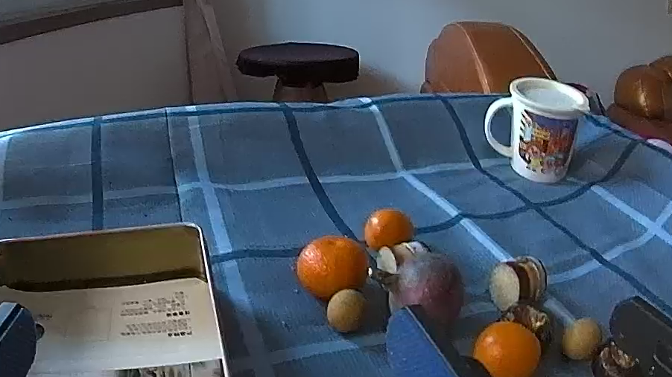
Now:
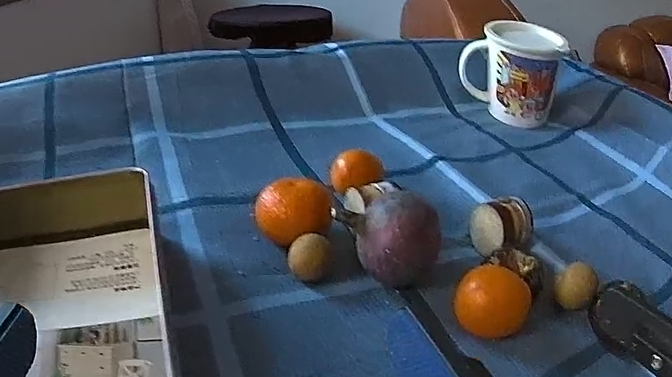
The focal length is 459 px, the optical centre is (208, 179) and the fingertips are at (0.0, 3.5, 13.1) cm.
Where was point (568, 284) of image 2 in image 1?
[575, 338]
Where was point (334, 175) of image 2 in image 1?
[368, 233]
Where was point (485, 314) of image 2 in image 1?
[499, 366]
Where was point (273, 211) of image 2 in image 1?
[314, 268]
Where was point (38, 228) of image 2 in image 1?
[92, 273]
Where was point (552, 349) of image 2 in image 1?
out of view
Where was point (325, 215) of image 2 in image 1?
[361, 272]
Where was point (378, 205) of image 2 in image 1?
[409, 266]
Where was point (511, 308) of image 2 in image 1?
[523, 360]
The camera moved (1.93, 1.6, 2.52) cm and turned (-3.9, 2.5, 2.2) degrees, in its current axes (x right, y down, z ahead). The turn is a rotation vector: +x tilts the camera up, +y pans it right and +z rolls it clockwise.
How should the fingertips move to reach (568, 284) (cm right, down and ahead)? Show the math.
In image 1: (575, 338)
Lens distortion: too large to triangulate
Depth by eye ≈ 18.6 cm
Right of the camera ≈ 19.4 cm
Down from the camera ≈ 5.7 cm
Offset = (right, down, depth) − fingertips = (19.4, 5.7, 18.6) − (0.0, 3.5, 13.1) = (19.4, 2.2, 5.5) cm
If I closed now, would that point be between the fingertips? no
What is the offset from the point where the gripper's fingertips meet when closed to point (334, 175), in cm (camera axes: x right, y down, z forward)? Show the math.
In image 1: (368, 233)
Lens distortion: too large to triangulate
Depth by eye ≈ 31.4 cm
Right of the camera ≈ 8.9 cm
Down from the camera ≈ -0.3 cm
Offset = (right, down, depth) − fingertips = (8.9, -0.3, 31.4) − (0.0, 3.5, 13.1) = (8.9, -3.8, 18.3) cm
If I closed now, would that point be between the fingertips? no
